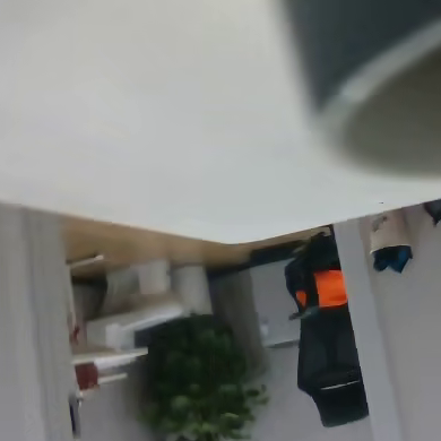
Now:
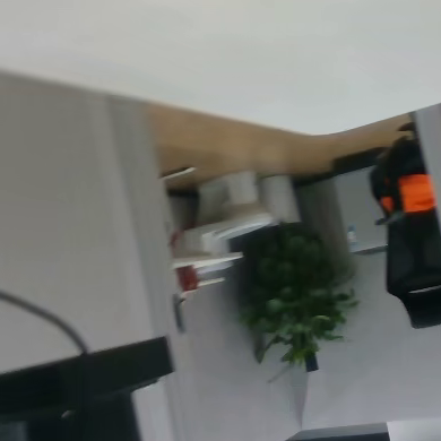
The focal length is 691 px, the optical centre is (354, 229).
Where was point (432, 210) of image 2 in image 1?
[346, 307]
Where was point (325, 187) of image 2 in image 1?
[240, 278]
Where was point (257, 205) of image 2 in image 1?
[168, 295]
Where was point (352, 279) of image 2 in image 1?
[263, 374]
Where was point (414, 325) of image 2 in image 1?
[324, 423]
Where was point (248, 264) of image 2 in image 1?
[154, 358]
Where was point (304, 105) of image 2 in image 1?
[220, 221]
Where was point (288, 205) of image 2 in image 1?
[201, 295]
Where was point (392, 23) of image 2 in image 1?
[306, 157]
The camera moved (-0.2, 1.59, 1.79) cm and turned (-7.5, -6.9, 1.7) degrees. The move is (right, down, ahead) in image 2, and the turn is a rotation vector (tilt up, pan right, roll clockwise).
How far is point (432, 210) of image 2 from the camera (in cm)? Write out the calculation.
In image 1: (346, 307)
Lens distortion: small
Corrected for the turn = (346, 307) rotated by (7.5, 6.9, -1.7) degrees = (430, 215)
Shift in y = 215 − 210 = 5 px, too small to triangulate
Depth ≈ 279.6 cm
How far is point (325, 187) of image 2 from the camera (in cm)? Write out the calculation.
In image 1: (240, 278)
Lens distortion: small
Corrected for the turn = (240, 278) rotated by (7.5, 6.9, -1.7) degrees = (325, 189)
Shift in y = 189 − 187 = 2 px, too small to triangulate
Depth ≈ 429.4 cm
